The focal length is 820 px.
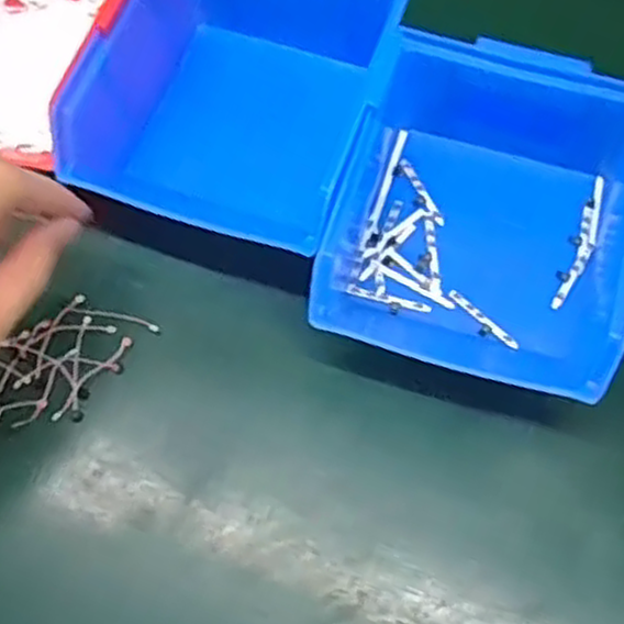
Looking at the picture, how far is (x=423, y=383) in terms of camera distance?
355 mm

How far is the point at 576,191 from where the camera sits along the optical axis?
15.52 inches

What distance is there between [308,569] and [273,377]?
83mm

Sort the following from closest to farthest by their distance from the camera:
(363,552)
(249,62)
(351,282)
(363,552) → (351,282) → (249,62)

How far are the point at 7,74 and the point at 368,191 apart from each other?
0.187 metres

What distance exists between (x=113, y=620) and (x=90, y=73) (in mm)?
227

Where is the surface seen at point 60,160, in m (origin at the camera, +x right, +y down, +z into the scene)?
(-0.107, -0.064, 0.360)

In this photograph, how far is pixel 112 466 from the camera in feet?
1.146

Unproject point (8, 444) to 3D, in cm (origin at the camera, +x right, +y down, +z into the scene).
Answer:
(-12.9, 5.6, 35.3)

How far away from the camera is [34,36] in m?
0.431

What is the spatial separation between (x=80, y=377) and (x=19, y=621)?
102 millimetres

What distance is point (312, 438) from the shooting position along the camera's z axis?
1.149 ft

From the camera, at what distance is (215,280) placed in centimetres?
38.3

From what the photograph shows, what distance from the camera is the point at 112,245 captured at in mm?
395

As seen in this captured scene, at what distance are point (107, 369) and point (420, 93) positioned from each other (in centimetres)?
20.0

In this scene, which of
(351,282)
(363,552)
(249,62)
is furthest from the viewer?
(249,62)

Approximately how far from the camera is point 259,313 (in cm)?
37.3

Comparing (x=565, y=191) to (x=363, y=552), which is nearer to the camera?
(x=363, y=552)

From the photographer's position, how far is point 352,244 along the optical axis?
0.381 metres

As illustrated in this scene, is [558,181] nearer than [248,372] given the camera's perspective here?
No

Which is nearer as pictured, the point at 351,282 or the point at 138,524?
the point at 138,524

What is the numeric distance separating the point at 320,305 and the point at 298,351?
3.9 cm

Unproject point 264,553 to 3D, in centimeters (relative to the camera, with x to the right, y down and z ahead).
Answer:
(-1.9, 9.8, 33.2)
